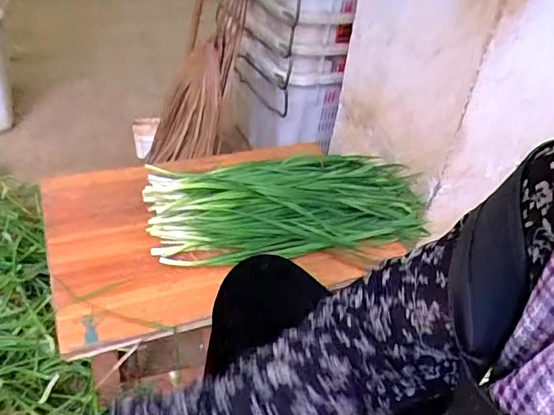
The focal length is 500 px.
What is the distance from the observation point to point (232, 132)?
4.978ft

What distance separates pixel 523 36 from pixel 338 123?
44.1cm

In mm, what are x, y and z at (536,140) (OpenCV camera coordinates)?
(496, -128, 948)

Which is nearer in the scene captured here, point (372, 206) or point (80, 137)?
point (372, 206)

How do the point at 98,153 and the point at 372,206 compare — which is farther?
the point at 98,153

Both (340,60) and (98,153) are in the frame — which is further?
(98,153)

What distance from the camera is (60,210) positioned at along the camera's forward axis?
2.540ft

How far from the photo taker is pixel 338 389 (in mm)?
331

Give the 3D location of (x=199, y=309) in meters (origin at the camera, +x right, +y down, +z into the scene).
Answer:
(-0.106, 0.139, 0.678)

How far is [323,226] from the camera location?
78.6 cm

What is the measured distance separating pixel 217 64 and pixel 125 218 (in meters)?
0.50

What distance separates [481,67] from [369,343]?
60.3 cm

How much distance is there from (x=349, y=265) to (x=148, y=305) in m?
0.31

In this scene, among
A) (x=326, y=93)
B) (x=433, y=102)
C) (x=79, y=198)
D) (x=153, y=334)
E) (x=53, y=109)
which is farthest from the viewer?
(x=53, y=109)

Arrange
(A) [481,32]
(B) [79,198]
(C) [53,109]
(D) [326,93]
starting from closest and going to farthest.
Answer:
(A) [481,32]
(B) [79,198]
(D) [326,93]
(C) [53,109]

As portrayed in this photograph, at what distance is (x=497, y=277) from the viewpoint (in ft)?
0.91

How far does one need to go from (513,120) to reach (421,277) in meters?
0.69

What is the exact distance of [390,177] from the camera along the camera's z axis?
906 mm

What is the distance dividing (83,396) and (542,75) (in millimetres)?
929

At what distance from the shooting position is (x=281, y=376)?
329 mm

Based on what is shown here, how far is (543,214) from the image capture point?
254mm

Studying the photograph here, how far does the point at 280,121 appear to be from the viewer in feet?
3.99

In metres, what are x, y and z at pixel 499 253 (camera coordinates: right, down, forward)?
(0.126, 0.026, 0.280)
